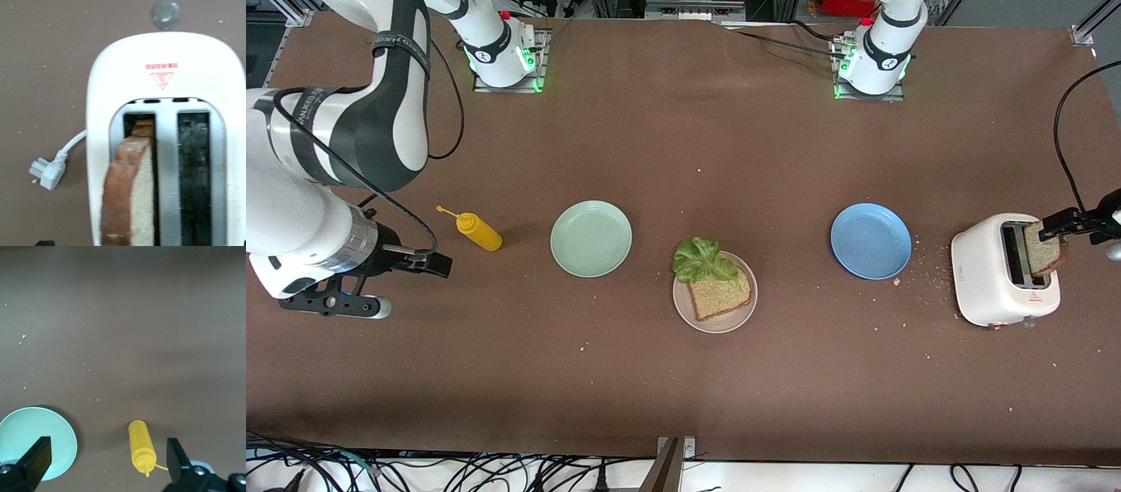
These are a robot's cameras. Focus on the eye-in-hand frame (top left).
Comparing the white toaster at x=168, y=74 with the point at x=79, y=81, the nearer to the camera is the white toaster at x=168, y=74.
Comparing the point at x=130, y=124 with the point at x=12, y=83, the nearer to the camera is the point at x=130, y=124.
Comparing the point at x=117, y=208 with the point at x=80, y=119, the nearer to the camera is the point at x=117, y=208.
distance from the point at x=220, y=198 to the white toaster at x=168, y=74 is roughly 4.1 inches
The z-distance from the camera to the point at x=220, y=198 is 9.3 inches.
